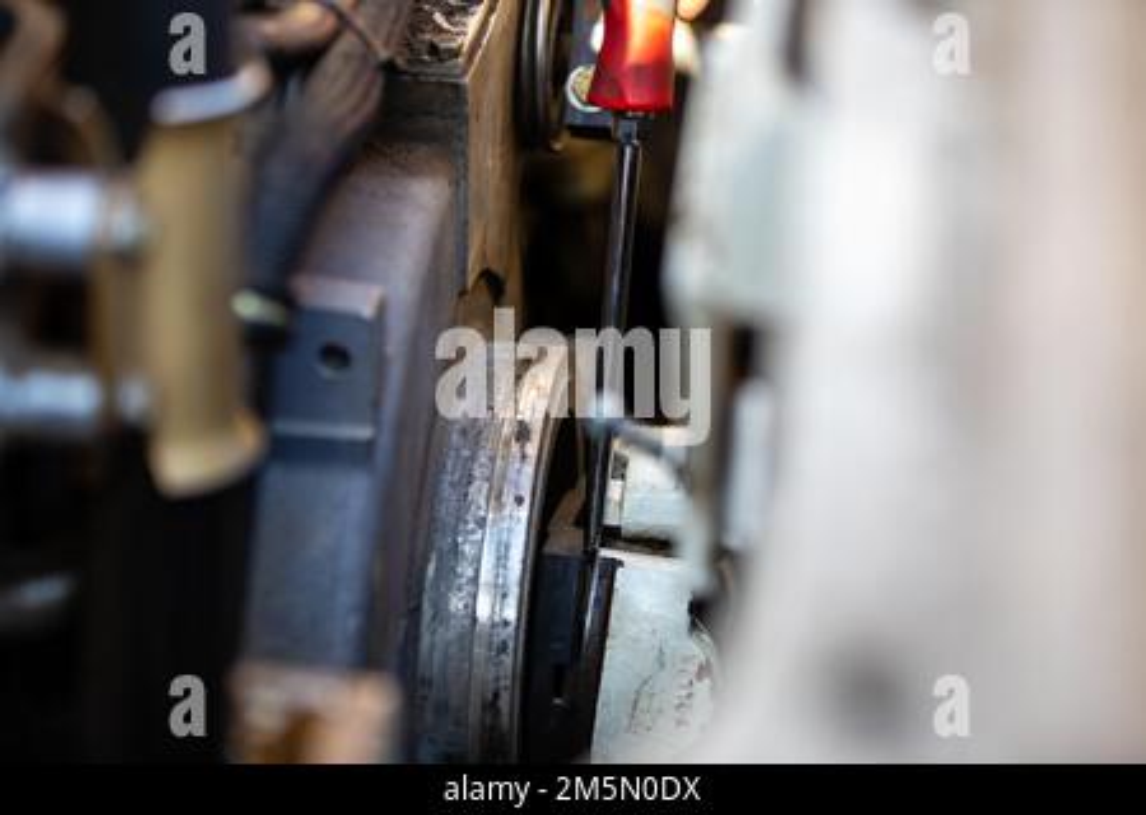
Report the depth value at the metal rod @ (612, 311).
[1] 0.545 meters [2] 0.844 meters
2

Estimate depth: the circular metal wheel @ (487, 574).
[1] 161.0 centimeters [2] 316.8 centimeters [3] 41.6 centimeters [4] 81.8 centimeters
4

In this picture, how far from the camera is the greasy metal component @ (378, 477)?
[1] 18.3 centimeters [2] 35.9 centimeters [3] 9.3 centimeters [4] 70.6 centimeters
4

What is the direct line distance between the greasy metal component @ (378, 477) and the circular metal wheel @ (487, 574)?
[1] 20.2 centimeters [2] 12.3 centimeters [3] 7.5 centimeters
2

